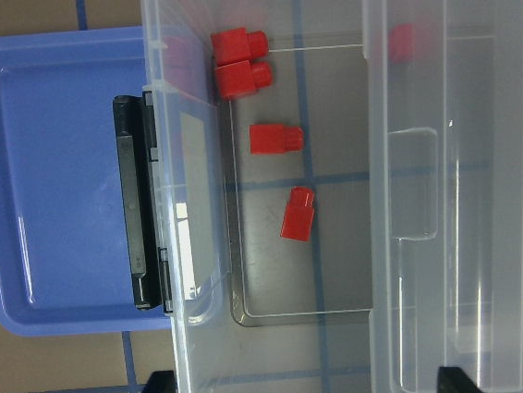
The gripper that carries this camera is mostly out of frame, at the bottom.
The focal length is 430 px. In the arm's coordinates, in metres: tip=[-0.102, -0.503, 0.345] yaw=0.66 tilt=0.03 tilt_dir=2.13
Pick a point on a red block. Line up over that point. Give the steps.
Red block: pixel (299, 212)
Going straight down, the gripper lands at: (282, 247)
Error right in the image ≈ 0.019 m
Error up in the image ≈ 0.042 m
Image right, in the arm's axes = (cos(yaw), sin(yaw)) = (cos(0.66), sin(0.66)) = (0.790, 0.613)
Image up, in the arm's axes = (-sin(yaw), cos(yaw)) = (-0.613, 0.790)
Move = error right × image right + error up × image up = 0.019 × (0.790, 0.613) + 0.042 × (-0.613, 0.790) = (-0.011, 0.045) m
Goal = tip + move = (-0.102, -0.503) + (-0.011, 0.045) = (-0.113, -0.458) m
Distance to move = √((-0.011)² + 0.045²) = 0.046 m
Lined up before the move (within 0.02 m)? 0.046 ≥ 0.02, so no
